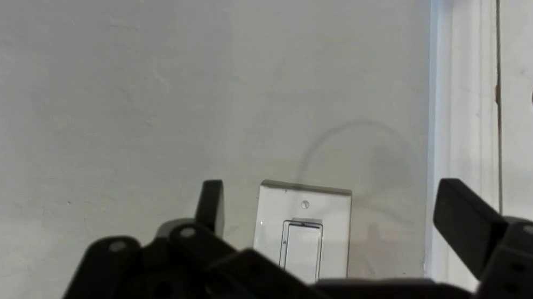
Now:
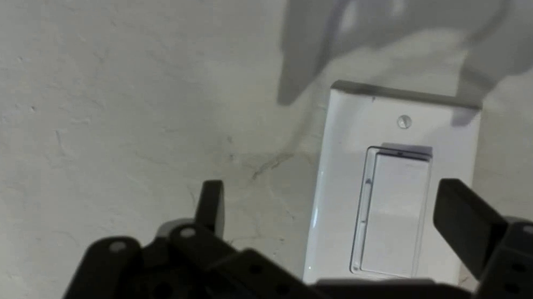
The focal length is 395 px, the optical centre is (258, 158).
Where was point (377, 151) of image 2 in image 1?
[289, 223]
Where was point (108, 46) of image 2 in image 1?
[120, 162]
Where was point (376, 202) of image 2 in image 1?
[289, 255]
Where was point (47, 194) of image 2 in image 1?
[75, 259]
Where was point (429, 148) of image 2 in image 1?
[320, 220]
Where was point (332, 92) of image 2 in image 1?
[261, 187]
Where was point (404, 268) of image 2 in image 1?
hidden
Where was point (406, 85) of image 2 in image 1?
[306, 182]
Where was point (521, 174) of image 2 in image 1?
[378, 234]
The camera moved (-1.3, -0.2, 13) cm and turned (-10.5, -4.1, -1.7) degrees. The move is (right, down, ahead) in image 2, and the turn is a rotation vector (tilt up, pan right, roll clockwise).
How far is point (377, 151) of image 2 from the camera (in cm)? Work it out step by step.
Match in image 1: (289, 223)
Lens distortion: small
Corrected for the turn = (289, 223) rotated by (10.5, 4.1, 1.7) degrees = (316, 152)
Disparity in x = 316 - 377 = -61 px
Pixels from centre = 316 - 258 = 58 px
Depth = (focal length × move right - pixels from centre × move ahead) / disparity = (395 × (-1.3) - 58 × 13) / (-61) = (-513.5 - 754) / (-61) = -1267.5 / (-61) = 20.8 cm
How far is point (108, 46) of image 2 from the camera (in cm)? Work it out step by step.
Match in image 1: (120, 162)
Lens distortion: small
Corrected for the turn = (120, 162) rotated by (10.5, 4.1, 1.7) degrees = (150, 86)
Disparity in x = 150 - 108 = 42 px
Pixels from centre = 150 - 258 = -108 px
Depth = (focal length × move right - pixels from centre × move ahead) / disparity = (395 × (-1.3) - (-108) × 13) / 42 = (-513.5 - (-1404)) / 42 = 890.5 / 42 = 21.2 cm
